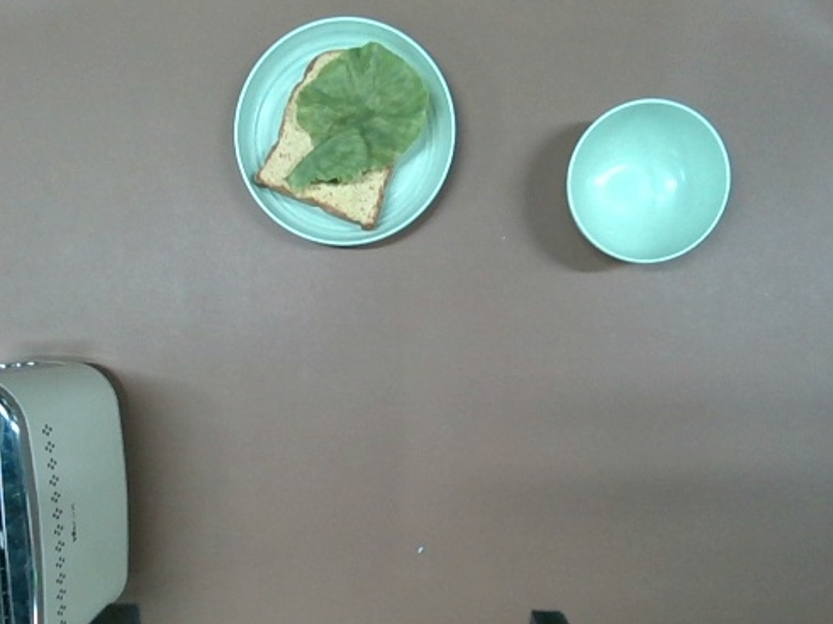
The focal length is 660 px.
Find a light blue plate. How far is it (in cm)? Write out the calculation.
Pixel: (423, 170)
Edges: (345, 17), (345, 245)
Apparent size = 245 - 17 = 228 px
Physical size ≈ 19.9 cm
Depth = focal length × physical size / apparent size = 660 × 19.9 / 228 = 57.6 cm
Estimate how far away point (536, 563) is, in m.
0.643
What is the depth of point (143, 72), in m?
0.612
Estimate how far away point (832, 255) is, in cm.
60.0
